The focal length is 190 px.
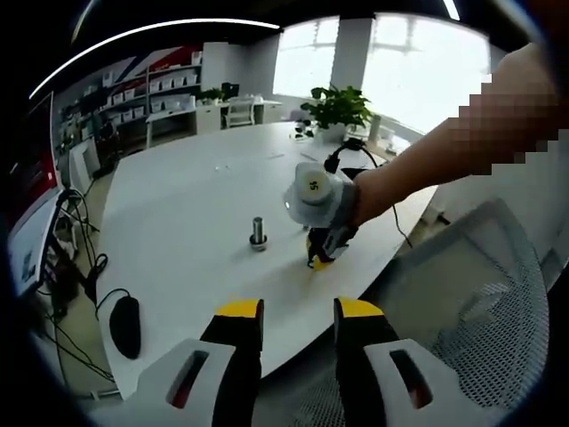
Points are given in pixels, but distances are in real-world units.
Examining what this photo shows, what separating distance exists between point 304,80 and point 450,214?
334.3 cm

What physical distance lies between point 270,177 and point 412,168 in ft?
1.538

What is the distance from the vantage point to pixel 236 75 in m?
4.310

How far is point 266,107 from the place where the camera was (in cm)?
317.1

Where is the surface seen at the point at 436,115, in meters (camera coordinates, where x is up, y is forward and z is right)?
(1.153, 1.455, 1.647)

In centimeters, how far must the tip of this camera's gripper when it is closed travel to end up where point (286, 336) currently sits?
16.8

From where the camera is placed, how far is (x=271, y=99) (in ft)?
12.327

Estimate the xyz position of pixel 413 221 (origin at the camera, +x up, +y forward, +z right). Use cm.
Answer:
(-1.8, 49.1, 36.6)

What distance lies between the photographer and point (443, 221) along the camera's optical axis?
1701mm

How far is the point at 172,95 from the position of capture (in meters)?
3.818

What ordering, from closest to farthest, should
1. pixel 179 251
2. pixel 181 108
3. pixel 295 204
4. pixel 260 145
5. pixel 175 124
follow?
pixel 295 204 → pixel 179 251 → pixel 260 145 → pixel 181 108 → pixel 175 124

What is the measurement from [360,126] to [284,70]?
3.330 m

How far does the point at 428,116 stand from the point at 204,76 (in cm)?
562.5

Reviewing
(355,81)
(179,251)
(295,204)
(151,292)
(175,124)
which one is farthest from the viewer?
(175,124)

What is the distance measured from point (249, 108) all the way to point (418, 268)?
3.678 metres

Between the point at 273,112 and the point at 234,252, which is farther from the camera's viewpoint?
the point at 273,112

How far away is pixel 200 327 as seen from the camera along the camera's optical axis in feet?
0.722

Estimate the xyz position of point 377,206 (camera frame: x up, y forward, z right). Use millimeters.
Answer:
(11, 223, 106)

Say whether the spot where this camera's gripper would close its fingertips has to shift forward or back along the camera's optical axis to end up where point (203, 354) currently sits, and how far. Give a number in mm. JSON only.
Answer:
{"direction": "back", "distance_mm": 73}

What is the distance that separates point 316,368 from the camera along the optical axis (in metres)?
0.198

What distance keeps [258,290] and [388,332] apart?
259 millimetres

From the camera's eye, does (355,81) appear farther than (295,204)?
Yes

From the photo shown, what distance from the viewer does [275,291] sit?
0.962 feet

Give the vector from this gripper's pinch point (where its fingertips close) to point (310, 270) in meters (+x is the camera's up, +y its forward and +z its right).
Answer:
(-0.052, 0.211, 0.033)

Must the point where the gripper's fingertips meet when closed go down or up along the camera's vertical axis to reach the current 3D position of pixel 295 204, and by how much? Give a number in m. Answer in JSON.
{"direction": "up", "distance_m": 0.063}

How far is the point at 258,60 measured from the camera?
12.015 ft
